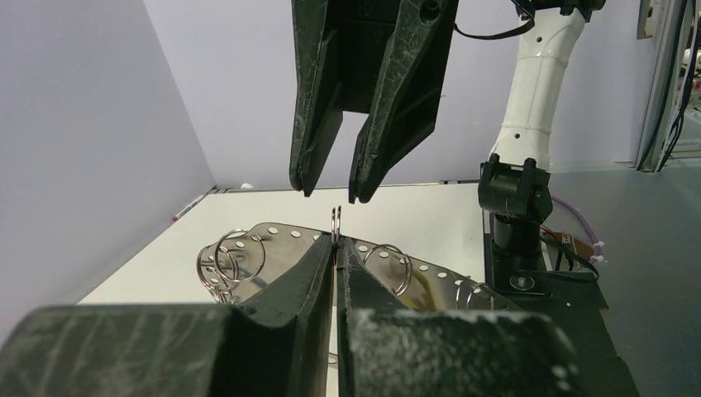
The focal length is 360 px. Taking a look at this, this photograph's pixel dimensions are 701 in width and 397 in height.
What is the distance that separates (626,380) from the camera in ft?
1.141

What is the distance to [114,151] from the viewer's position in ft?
2.496

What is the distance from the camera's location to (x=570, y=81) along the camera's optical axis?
668 mm

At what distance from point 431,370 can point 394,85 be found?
0.130m

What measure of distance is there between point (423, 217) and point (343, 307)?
0.615 m

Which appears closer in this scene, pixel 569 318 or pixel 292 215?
pixel 569 318

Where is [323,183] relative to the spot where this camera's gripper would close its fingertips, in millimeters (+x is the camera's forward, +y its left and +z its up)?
(786, 60, 68)

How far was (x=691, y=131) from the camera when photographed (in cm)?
77.3

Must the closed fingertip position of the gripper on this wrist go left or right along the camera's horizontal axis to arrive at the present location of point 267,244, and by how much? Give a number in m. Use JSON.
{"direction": "left", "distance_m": 0.030}

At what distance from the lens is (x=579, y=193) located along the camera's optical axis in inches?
25.39

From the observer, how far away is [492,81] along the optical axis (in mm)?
709

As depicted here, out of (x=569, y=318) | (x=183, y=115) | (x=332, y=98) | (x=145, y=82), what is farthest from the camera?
(x=183, y=115)

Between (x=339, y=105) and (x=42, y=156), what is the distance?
27.69 inches

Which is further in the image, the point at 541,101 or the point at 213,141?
the point at 213,141

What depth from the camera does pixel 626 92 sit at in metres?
0.652

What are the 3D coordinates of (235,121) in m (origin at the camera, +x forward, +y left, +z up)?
(0.930, 0.295, 0.210)

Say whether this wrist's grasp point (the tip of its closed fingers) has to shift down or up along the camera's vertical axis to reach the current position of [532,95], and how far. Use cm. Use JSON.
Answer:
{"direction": "up", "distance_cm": 14.9}

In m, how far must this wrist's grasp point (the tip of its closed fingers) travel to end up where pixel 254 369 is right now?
0.104

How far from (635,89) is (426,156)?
15.87 inches

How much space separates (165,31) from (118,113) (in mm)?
244

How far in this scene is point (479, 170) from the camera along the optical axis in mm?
807

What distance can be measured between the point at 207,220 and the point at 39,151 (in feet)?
1.090

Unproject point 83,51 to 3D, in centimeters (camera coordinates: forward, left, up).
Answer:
(69.3, 52.1, 29.6)

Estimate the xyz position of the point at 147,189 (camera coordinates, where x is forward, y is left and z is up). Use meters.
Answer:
(0.839, 0.475, 0.031)

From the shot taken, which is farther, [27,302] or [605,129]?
[605,129]

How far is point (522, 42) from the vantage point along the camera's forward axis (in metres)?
0.439

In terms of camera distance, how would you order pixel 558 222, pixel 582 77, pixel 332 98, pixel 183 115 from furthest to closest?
pixel 183 115, pixel 582 77, pixel 558 222, pixel 332 98
